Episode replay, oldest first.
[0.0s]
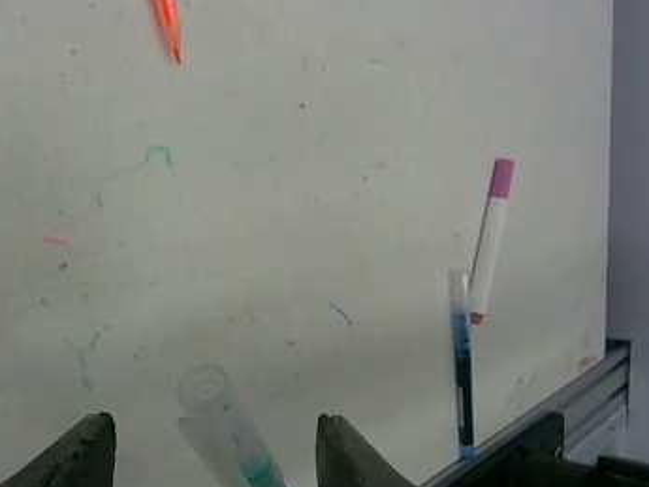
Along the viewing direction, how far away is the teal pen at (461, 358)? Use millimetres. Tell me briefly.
Somewhere near 520 mm.
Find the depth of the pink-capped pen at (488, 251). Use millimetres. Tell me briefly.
Its depth is about 535 mm.
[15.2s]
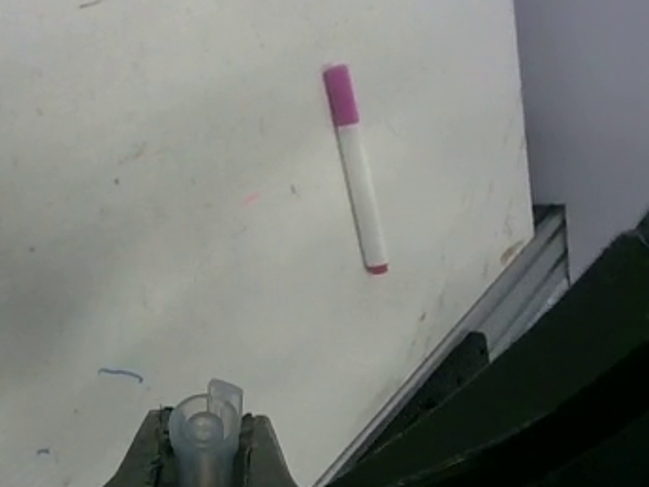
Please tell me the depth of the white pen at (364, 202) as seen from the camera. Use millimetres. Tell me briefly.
The camera is 425 mm from the white pen at (364, 202).
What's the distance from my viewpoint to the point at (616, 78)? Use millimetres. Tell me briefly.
Roughly 624 mm from the viewpoint.
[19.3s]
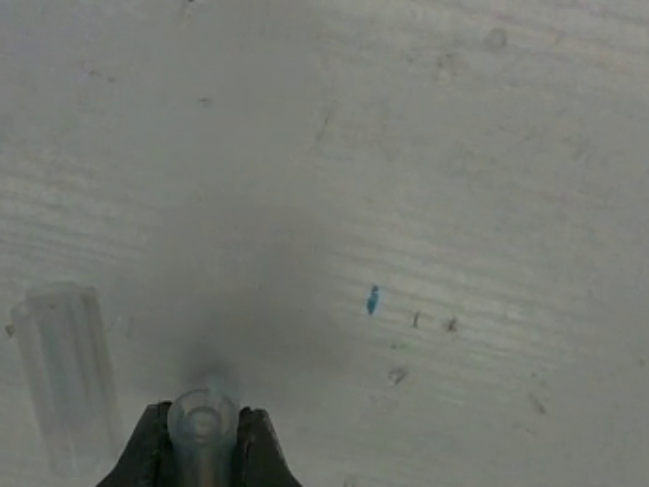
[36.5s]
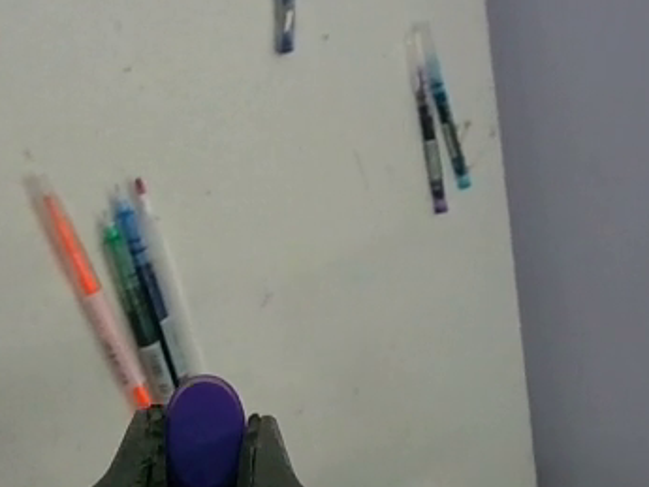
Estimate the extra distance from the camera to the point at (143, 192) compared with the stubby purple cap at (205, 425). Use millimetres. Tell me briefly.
My estimate is 212 mm.
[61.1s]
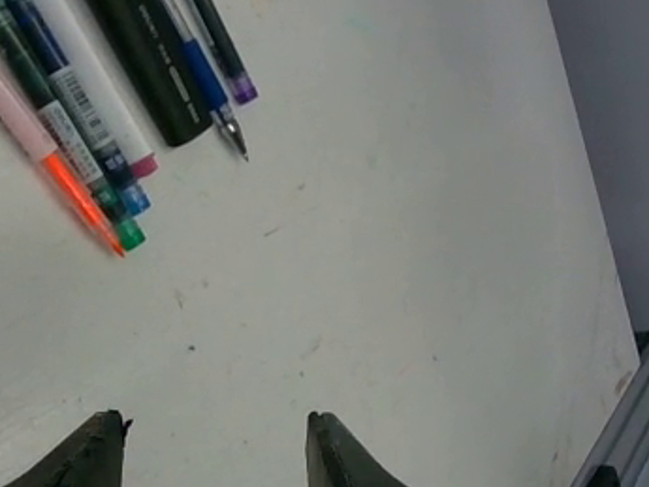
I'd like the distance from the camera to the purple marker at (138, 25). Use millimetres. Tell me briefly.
Estimated at 275 mm.
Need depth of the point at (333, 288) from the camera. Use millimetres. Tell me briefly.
363 mm.
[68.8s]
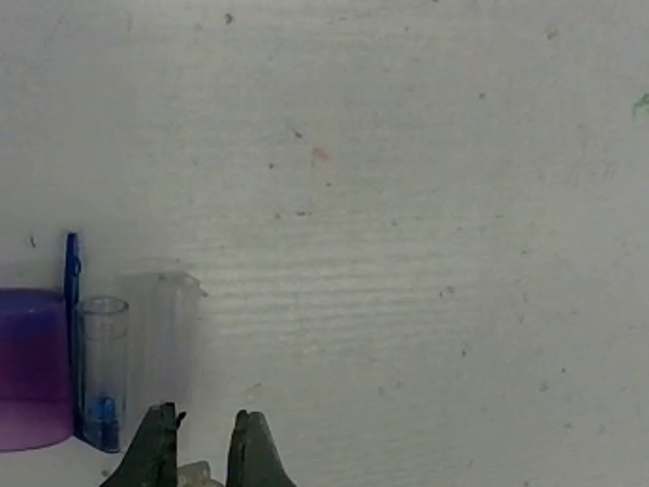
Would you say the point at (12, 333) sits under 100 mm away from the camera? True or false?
False
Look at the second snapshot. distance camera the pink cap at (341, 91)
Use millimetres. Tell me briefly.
Approximately 400 mm.
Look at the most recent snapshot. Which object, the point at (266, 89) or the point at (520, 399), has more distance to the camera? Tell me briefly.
The farther one is the point at (520, 399).
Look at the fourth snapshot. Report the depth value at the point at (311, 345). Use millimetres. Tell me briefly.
Its depth is about 444 mm.
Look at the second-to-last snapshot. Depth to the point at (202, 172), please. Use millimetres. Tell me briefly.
That's 307 mm.
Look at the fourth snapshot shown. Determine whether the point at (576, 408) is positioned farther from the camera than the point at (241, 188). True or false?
True
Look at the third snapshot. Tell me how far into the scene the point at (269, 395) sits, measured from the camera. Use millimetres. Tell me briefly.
About 162 mm.
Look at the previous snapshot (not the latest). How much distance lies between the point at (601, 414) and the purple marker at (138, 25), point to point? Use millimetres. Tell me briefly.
About 489 mm apart.
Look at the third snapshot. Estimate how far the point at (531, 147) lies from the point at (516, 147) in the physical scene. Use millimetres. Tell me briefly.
roughly 3 mm
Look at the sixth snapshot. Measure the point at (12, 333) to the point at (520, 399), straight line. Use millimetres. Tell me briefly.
About 133 mm, straight-line.
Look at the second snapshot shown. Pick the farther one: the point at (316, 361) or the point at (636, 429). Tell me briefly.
Farther: the point at (316, 361)
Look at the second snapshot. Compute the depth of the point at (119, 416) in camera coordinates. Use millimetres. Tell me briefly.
About 294 mm from the camera.
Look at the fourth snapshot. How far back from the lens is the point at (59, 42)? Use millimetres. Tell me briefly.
313 mm from the camera.
